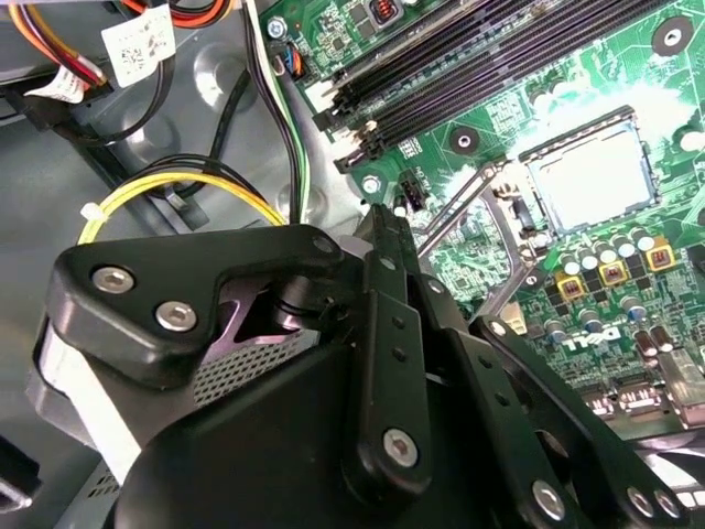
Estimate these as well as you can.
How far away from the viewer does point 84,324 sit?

Approximately 6.8 centimetres.

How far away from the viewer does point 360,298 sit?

Approximately 10.3 centimetres.

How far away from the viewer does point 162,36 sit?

Approximately 11.4 centimetres.

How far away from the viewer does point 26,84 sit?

Approximately 13.1 centimetres.

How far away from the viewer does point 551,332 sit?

Approximately 21.6 centimetres.

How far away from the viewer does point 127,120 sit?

Approximately 21.2 centimetres.

